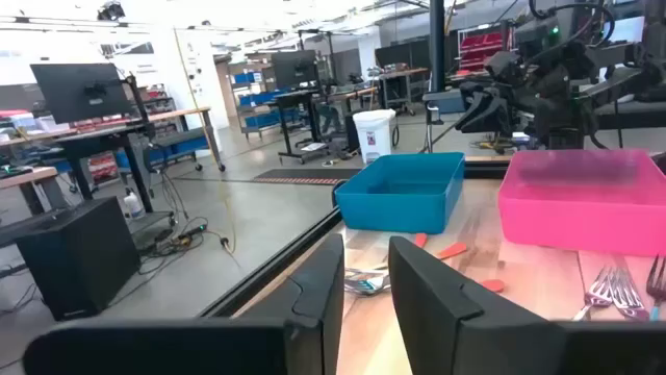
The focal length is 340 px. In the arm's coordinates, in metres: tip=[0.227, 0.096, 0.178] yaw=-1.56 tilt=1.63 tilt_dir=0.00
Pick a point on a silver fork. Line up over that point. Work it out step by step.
Silver fork: pixel (599, 295)
Going straight down, the gripper lands: below the picture
Gap right in the picture ~ 0.233 m
Gap up in the picture ~ 0.195 m
Picture right, in the arm's axes = (cos(yaw), sin(yaw)) = (cos(-1.56), sin(-1.56)) = (0.011, -1.000)
Picture up, in the arm's axes = (-sin(yaw), cos(yaw)) = (1.000, 0.011)
Move = gap right * picture right + gap up * picture up = 0.233 * (0.011, -1.000) + 0.195 * (1.000, 0.011) = (0.198, -0.231) m
Goal = tip + move = (0.227, 0.096) + (0.198, -0.231) = (0.425, -0.135) m
Distance to move = sqrt(0.198**2 + (-0.231)**2) = 0.304 m
Lined up before the move (within 0.02 m)? 0.304 >= 0.02, so no
